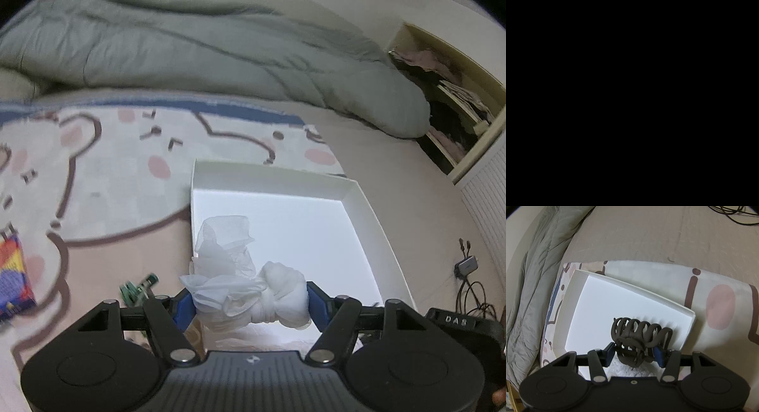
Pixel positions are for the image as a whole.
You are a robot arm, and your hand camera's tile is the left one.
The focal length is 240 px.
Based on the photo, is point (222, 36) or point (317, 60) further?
point (317, 60)

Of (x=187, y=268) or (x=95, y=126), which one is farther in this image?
(x=95, y=126)

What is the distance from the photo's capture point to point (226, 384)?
0.050 m

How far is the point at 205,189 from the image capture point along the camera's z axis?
12.43 inches

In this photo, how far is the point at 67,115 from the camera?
0.283 meters

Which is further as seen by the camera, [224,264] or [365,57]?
[365,57]

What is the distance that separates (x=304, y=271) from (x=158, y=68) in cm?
53.8

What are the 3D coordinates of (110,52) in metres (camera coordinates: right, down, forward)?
(-0.336, -0.423, 0.358)

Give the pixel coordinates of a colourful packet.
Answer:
[13,272]

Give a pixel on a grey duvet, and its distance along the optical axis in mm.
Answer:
(189,57), 451 mm

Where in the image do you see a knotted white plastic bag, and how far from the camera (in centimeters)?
[247,285], 12.5 centimeters

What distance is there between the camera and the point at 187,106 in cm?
41.6

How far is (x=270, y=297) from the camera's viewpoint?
4.99 inches

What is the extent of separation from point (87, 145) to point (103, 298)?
0.240 meters

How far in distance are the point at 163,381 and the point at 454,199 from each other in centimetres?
120.4

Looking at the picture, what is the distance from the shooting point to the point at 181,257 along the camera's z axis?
0.257m

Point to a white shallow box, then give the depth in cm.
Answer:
(269,181), 33.6 cm

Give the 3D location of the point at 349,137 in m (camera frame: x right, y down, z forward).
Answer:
(0.296, -0.287, 0.639)

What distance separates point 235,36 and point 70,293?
68.9 centimetres

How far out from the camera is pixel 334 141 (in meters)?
0.581

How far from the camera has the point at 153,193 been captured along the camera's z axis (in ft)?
0.953

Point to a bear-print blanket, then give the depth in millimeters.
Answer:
[95,190], 259 millimeters
